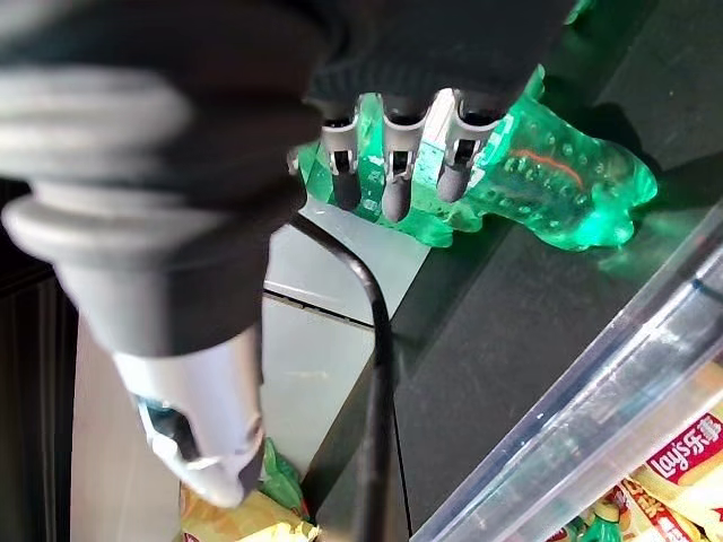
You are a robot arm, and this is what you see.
What's the distance from my viewpoint to the spot at pixel [262, 499]? Use centimetres. A rough figure will do. Tell me briefly.
Somewhere near 54 centimetres.
i need the depth for the spot at pixel [140, 379]
Use centimetres. A rough figure will do. Tell me briefly.
Its depth is about 6 centimetres.
Is the distance from the camera to the spot at pixel [546, 470] greater than the distance to the spot at pixel [463, 434]? Answer yes or no.
No.
Can you estimate how far the spot at pixel [708, 141] is from the spot at pixel [493, 378]? Use centimetres. A rough figure will do. Tell me briefly.
roughly 18 centimetres
